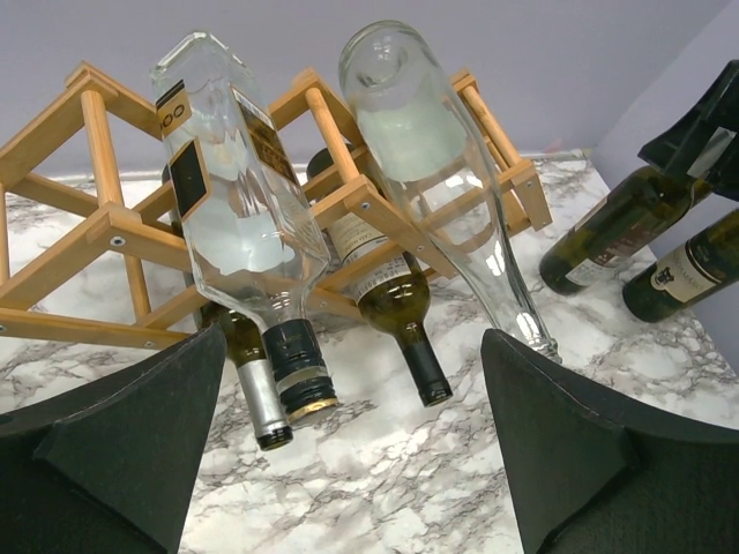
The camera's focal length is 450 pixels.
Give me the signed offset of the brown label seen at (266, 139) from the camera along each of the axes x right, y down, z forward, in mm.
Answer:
(-71, -95, 299)
